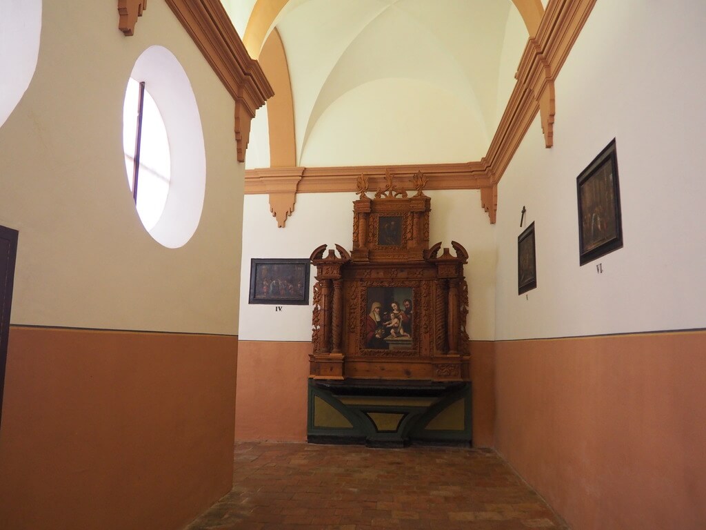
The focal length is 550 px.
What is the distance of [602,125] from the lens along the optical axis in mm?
3748

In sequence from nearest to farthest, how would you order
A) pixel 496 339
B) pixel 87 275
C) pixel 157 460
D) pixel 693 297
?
pixel 693 297 → pixel 87 275 → pixel 157 460 → pixel 496 339

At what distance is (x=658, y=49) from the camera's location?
9.53 ft

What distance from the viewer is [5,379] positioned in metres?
2.42

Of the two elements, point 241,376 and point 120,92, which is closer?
point 120,92

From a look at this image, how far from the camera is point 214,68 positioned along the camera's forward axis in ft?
16.0

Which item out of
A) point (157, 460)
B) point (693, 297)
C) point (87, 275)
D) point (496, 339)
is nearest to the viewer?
point (693, 297)

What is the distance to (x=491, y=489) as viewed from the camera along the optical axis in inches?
215

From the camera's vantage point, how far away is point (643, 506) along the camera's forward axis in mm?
3012

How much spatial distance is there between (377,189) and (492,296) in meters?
2.40

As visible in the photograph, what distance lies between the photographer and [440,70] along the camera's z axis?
8.45m

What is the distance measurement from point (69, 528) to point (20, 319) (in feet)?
3.80

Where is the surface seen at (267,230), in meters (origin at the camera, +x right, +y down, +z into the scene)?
(-1.35, -0.55, 8.65)

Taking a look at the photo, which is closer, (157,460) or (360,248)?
(157,460)

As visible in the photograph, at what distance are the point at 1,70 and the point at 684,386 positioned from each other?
3.57 metres

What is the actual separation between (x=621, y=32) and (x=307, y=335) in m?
5.97

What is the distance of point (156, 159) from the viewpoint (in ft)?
15.3

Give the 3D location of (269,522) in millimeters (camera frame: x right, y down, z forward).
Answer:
(-664, 2059, 4387)

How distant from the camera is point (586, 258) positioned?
13.1 ft

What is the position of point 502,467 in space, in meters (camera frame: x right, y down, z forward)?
(1.76, 2.39, 6.48)

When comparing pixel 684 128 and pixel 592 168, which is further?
pixel 592 168

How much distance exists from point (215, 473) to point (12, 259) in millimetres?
3051

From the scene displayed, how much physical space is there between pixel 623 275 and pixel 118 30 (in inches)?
134
